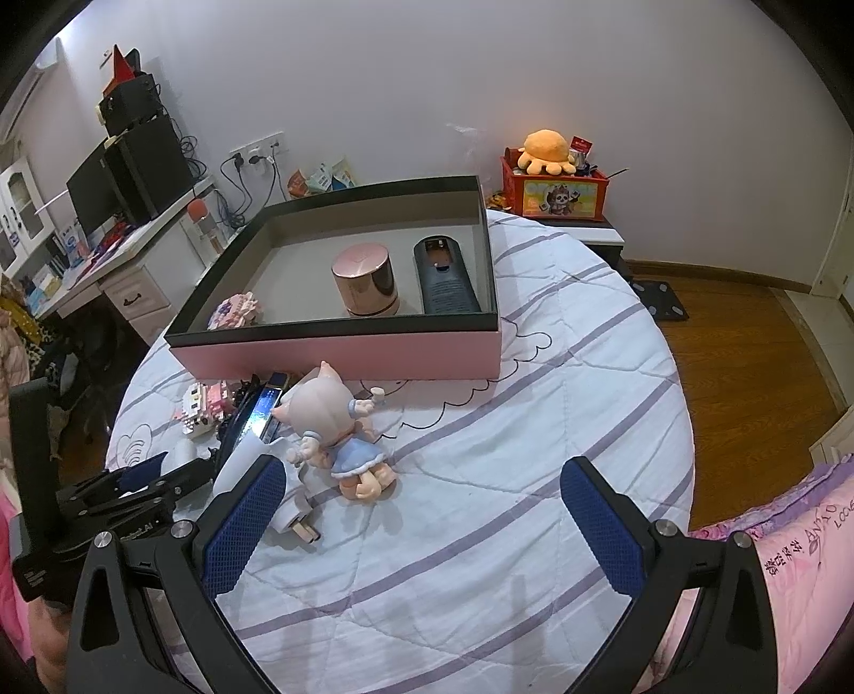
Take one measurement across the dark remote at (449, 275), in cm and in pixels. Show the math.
Actual size ≈ 4.3 cm
Opposite edges: (419, 281), (467, 272)
Size in pixels = √((467 - 419)² + (281 - 272)²) = 49 px
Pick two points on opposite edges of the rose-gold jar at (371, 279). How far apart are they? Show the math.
Actual size ≈ 4.4 cm
Opposite edges: (337, 287), (393, 274)
Size in pixels = √((393 - 337)² + (287 - 274)²) = 57 px
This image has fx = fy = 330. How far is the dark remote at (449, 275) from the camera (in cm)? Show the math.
Depth = focal length · actual size / size in pixels = 330 · 4.3 / 49 = 29.0 cm
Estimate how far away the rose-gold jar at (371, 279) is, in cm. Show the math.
Depth = focal length · actual size / size in pixels = 330 · 4.4 / 57 = 25.5 cm
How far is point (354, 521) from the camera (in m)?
0.177
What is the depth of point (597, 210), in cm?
89.1
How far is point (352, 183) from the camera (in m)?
1.050
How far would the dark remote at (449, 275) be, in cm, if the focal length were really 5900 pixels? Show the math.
Depth = focal length · actual size / size in pixels = 5900 · 4.3 / 49 = 517.8 cm
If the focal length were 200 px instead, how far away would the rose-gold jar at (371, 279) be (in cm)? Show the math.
Depth = focal length · actual size / size in pixels = 200 · 4.4 / 57 = 15.4 cm
